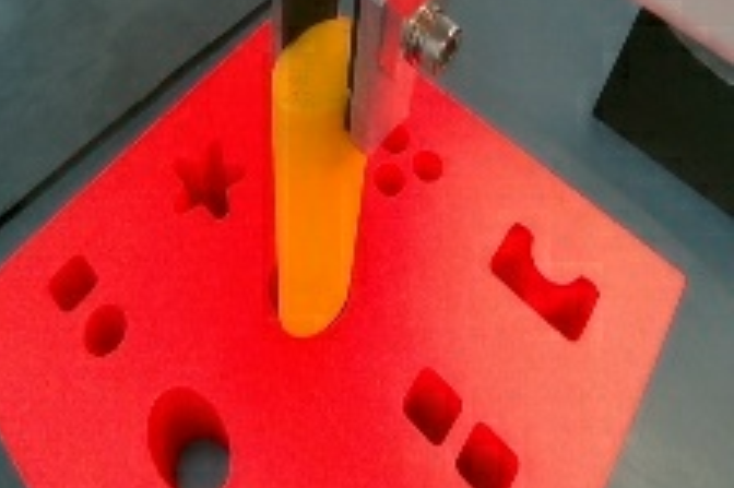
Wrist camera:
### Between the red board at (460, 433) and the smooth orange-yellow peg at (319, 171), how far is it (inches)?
Around 3.9 inches

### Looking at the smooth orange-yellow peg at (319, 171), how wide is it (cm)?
Around 2.7 centimetres

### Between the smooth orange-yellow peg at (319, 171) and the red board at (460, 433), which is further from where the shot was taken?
The red board

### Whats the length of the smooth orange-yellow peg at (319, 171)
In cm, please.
Around 10.1 centimetres

